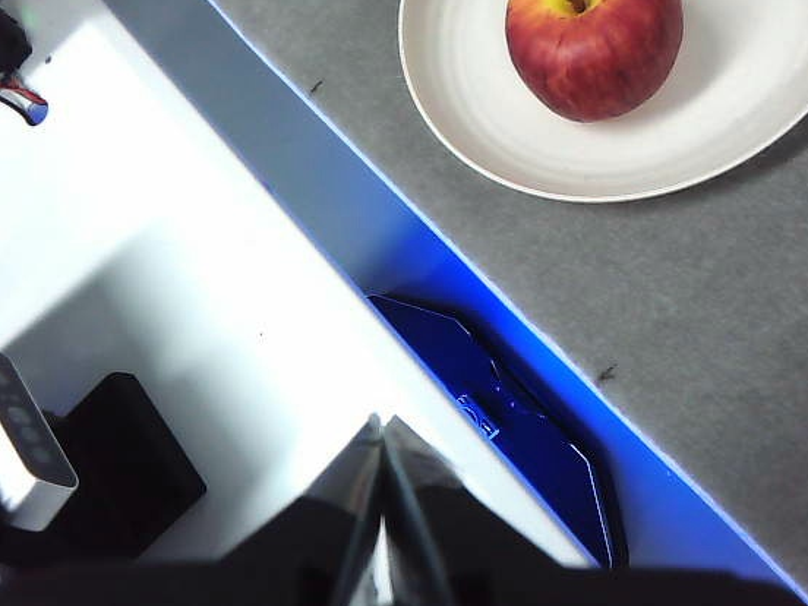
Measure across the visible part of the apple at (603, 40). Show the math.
Real size ~ 6.8 cm
Edges: (507, 40), (681, 40)
Apparent size = 681 - 507 = 174 px
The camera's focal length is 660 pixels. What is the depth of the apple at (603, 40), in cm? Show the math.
Distance from the camera = focal length * real size / apparent size = 660 * 6.8 / 174 = 25.8 cm
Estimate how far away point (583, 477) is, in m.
0.871
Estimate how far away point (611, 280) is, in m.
0.297
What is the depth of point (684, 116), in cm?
29.5
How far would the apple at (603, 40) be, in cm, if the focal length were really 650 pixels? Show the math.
Distance from the camera = focal length * real size / apparent size = 650 * 6.8 / 174 = 25.4 cm
